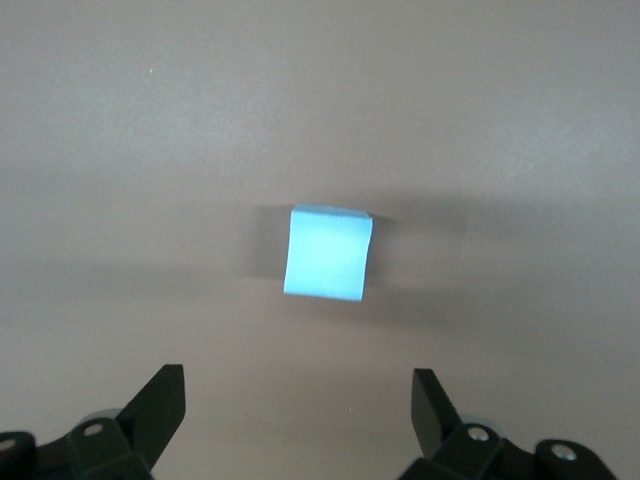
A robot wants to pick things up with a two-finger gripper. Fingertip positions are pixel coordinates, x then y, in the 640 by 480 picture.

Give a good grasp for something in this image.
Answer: [[277, 242], [376, 253]]

